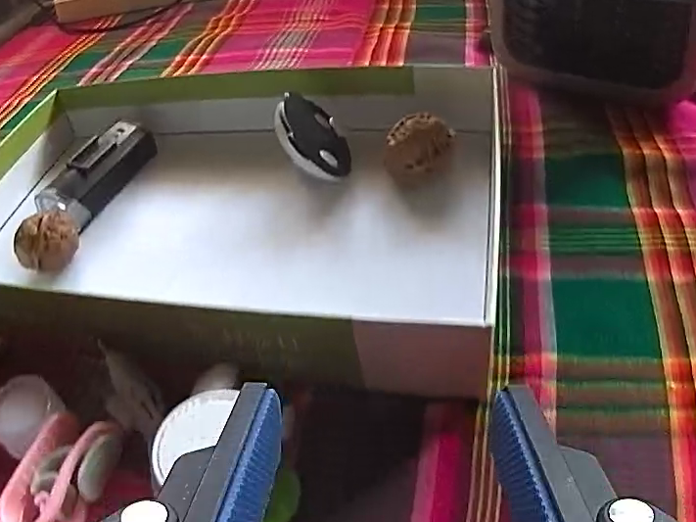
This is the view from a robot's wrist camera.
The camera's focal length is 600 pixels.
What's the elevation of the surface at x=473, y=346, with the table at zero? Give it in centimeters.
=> 2.8
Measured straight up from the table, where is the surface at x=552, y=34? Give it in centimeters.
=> 3.8
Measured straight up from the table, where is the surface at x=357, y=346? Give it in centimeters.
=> 2.6
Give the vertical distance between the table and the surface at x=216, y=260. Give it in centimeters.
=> 0.0
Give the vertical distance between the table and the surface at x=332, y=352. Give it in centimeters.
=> 2.2
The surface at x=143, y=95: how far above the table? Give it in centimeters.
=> 2.7
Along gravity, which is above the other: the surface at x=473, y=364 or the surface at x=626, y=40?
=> surface at x=626, y=40
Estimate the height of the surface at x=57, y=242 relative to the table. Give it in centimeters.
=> 1.8
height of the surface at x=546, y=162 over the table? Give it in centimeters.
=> 0.0
